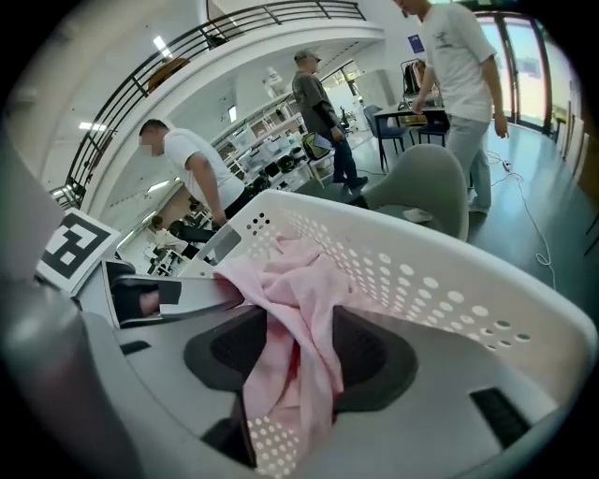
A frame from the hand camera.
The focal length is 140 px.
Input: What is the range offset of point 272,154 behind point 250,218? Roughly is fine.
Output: 7 feet
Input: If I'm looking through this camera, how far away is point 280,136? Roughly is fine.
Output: 7 feet
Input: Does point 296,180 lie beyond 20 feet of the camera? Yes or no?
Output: No
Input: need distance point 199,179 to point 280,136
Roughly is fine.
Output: 7 feet
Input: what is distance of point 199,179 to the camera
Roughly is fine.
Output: 2 feet
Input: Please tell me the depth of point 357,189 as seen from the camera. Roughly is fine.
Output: 6 feet
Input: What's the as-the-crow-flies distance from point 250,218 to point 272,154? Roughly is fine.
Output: 8 feet
